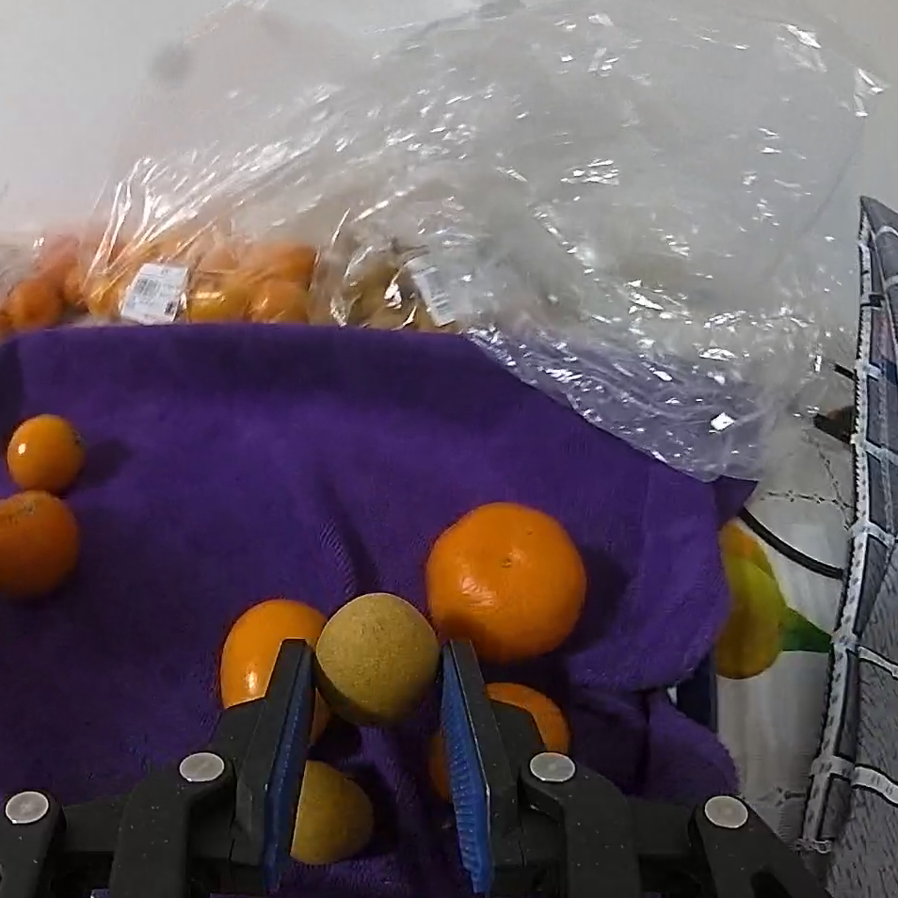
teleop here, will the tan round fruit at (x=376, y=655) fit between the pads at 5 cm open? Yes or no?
yes
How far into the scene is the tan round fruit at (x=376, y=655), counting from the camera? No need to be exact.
11 cm
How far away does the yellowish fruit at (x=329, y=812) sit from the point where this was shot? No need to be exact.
12 cm
